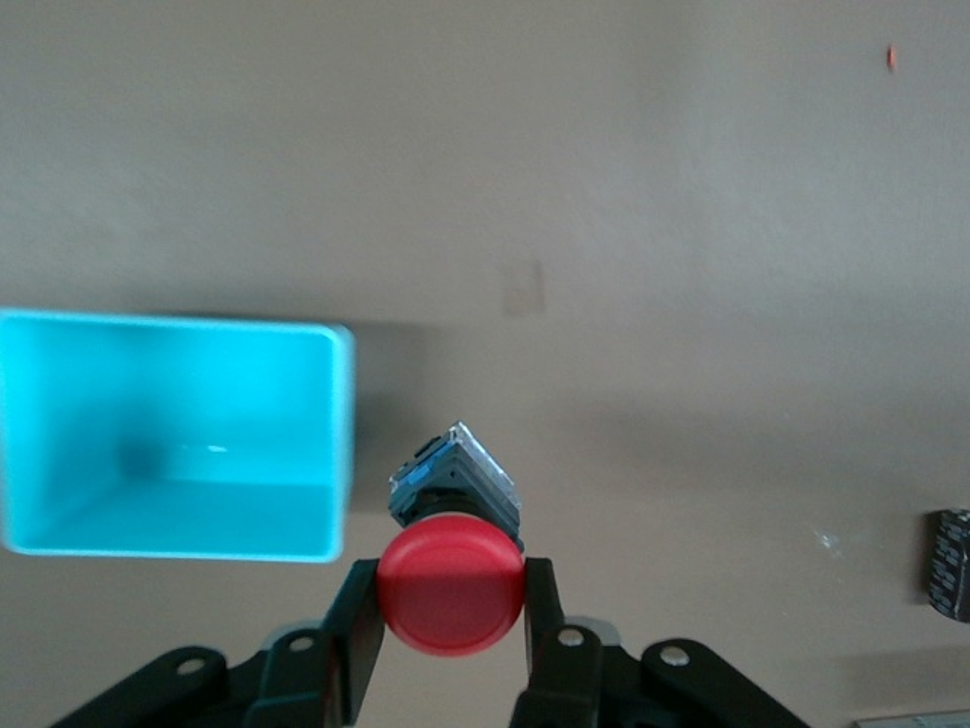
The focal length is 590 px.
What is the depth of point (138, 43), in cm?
28.5
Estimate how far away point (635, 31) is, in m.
0.298
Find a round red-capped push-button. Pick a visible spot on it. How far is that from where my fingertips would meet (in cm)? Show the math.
Where the fingertips would meet: at (452, 592), depth ~ 16.4 cm
Round red-capped push-button: at (449, 572), depth ~ 14.5 cm
Forward = object depth - fingertip depth = 14.5 - 16.4 = -1.9 cm
Right of the fingertips ~ 0.0 cm
Down from the fingertips ~ -1.2 cm
Distance = sqrt(forward**2 + right**2 + down**2) = sqrt((-1.9)**2 + 0.0**2 + (-1.2)**2) = 2.2 cm
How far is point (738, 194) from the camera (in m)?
0.317
